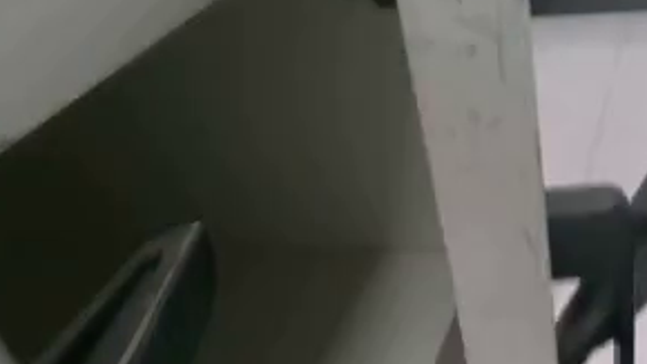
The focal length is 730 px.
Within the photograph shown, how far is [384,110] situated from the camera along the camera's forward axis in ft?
1.667

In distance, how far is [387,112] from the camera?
509 mm

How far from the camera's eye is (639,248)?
17.2cm

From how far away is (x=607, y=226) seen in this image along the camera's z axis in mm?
164

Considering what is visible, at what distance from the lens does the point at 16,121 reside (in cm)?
19.6

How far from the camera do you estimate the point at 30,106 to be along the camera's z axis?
0.199 meters

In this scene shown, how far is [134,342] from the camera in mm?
98

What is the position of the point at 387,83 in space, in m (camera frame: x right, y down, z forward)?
(0.043, -0.064, 0.497)

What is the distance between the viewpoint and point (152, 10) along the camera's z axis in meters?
0.241

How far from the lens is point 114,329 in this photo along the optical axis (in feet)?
0.332
